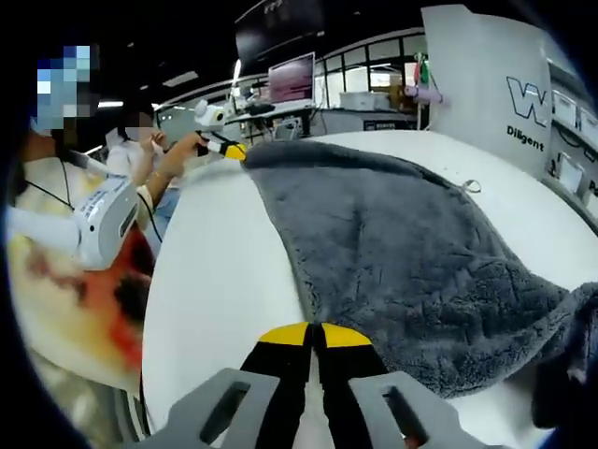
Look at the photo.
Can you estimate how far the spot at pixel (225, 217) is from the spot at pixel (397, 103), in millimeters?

2898 mm

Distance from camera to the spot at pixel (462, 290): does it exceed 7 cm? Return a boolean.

true

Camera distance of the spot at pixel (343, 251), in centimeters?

18.5 cm

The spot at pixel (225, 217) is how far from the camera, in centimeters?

28.6 cm

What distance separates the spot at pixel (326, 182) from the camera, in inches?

12.5 in

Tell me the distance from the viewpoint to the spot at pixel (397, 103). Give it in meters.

2.128 m

